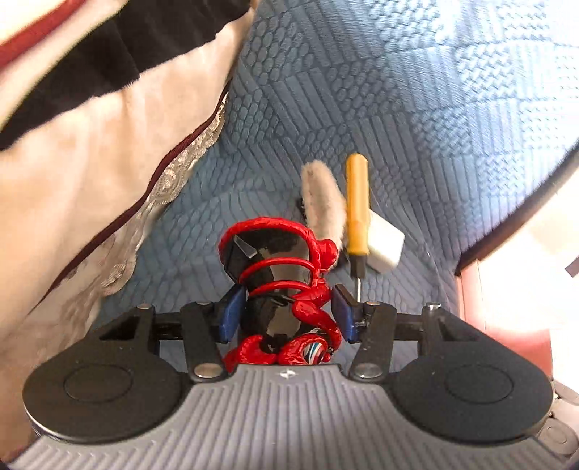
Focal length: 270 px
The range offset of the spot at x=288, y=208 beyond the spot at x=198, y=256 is 0.050 m.
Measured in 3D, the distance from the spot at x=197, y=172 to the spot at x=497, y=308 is 0.338 m.
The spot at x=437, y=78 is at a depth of 0.167 m.
